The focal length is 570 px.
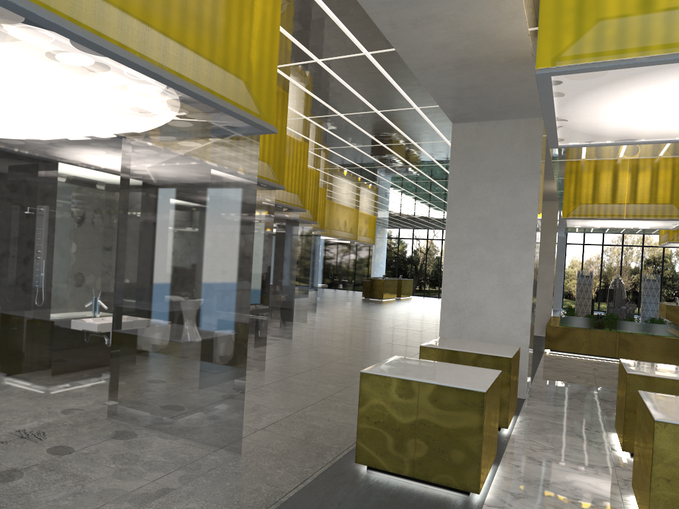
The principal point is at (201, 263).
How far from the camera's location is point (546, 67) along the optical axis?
497cm

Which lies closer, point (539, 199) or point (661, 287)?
point (539, 199)

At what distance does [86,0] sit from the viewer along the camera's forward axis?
13.5ft

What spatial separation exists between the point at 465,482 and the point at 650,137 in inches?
194

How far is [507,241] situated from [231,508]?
8492 mm

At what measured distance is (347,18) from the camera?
8.19 metres

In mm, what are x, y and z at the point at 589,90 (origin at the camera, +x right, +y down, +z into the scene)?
(3719, -1654, 5418)

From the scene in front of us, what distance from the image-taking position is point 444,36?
729 cm

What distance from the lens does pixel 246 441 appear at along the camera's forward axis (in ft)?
23.8

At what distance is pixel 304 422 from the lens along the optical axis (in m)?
8.28

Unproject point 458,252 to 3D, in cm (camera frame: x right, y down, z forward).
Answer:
(520, -21, 1147)

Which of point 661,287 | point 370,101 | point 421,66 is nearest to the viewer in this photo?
point 421,66

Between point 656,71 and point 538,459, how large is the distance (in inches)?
190

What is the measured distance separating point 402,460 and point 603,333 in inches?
569

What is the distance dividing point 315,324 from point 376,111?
10401mm

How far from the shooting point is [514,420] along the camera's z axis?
9.13m

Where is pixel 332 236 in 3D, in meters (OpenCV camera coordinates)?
(7.39, -1.48, 32.03)

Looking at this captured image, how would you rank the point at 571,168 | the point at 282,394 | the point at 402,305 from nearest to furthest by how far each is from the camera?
the point at 282,394
the point at 571,168
the point at 402,305

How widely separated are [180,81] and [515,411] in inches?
313

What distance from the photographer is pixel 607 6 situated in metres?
4.73

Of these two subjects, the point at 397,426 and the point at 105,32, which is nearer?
the point at 105,32

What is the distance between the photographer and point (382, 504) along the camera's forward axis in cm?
558

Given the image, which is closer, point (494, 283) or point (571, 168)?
point (494, 283)
